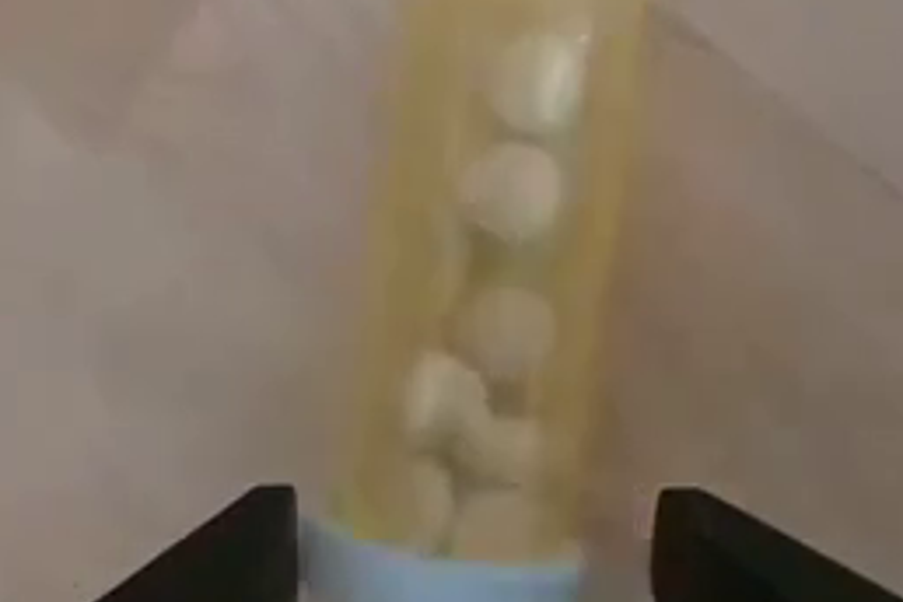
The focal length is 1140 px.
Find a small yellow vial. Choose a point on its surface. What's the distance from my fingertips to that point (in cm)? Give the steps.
Where the fingertips would meet: pixel (469, 539), depth: about 11.0 cm
Small yellow vial: pixel (498, 274), depth: about 12.1 cm
Forward = object depth - fingertip depth = 12.1 - 11.0 = 1.1 cm
Right of the fingertips: about 0.4 cm
Down from the fingertips: about -2.6 cm
Distance = sqrt(forward^2 + right^2 + down^2) = sqrt(1.1^2 + 0.4^2 + (-2.6)^2) = 2.9 cm
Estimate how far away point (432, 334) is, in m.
0.123
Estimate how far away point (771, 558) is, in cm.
8.9
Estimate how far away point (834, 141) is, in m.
0.114
